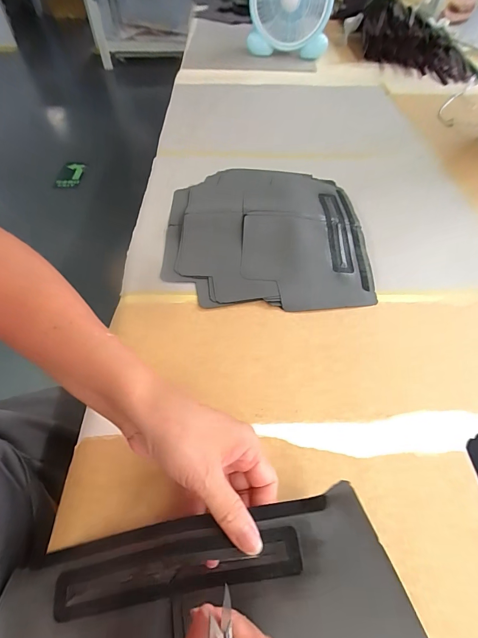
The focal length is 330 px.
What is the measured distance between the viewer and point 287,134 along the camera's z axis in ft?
3.346

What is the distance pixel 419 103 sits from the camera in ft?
2.495

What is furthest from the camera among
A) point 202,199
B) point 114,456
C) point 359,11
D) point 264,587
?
point 359,11

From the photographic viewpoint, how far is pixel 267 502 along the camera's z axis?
25.0 cm

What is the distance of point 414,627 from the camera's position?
0.664 ft

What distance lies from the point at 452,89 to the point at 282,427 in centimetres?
91.3

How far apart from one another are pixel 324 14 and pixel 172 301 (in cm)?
78.5

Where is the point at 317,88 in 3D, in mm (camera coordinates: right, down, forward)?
(199, -584, 847)

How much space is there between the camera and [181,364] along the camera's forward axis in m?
0.362

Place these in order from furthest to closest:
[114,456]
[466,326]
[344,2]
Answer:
1. [344,2]
2. [466,326]
3. [114,456]

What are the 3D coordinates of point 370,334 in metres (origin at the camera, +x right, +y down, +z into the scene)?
(0.152, 0.018, 0.385)

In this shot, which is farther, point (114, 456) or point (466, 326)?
point (466, 326)

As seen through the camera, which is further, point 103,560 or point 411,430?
point 411,430

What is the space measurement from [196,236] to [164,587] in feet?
1.240

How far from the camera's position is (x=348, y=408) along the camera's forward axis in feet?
1.076

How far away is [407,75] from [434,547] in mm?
1018

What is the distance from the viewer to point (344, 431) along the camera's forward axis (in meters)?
0.316

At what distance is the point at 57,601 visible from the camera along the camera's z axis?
233 mm

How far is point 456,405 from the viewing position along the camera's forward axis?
1.092 feet

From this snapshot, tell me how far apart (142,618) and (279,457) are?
5.88 inches

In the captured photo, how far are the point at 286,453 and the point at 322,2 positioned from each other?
39.74 inches

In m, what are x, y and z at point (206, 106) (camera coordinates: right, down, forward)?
(-0.090, -0.595, 0.933)
